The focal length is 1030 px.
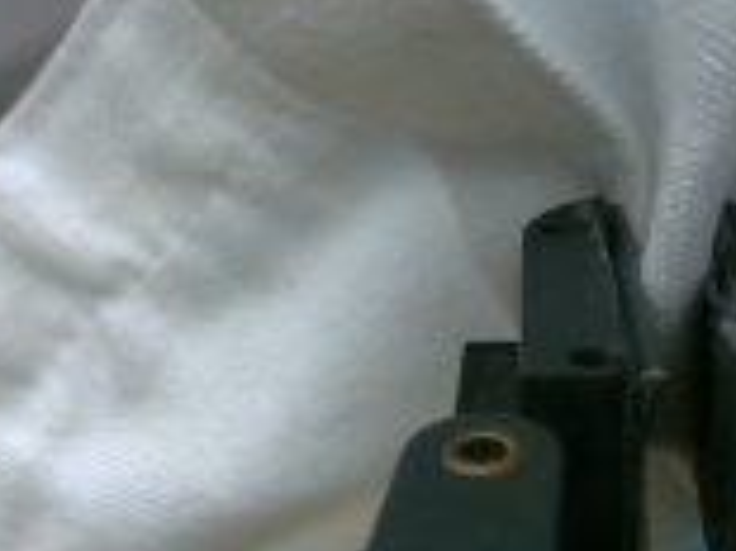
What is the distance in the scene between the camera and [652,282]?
0.096 metres

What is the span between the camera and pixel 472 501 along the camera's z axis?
6.7 cm

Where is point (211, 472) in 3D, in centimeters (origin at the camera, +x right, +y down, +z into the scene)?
(-2.0, 2.6, 14.7)

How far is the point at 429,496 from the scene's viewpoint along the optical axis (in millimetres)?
68

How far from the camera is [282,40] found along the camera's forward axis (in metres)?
0.111

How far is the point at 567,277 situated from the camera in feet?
0.299

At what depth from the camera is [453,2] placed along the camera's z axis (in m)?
0.096

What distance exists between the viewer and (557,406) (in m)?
0.078

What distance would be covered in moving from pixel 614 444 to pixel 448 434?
0.044ft

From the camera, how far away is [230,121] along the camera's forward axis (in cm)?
13.4

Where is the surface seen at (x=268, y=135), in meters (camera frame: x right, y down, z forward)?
(-0.012, -0.017, 0.131)

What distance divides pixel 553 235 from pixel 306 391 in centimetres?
5.1

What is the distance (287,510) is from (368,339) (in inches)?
1.09

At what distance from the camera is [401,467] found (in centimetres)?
7.1

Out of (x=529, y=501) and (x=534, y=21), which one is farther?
(x=534, y=21)

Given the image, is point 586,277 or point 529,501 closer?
point 529,501

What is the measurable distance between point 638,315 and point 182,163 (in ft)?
0.230

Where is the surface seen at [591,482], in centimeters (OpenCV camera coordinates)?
(1.7, 1.6, 7.8)

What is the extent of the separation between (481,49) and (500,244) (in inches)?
1.29
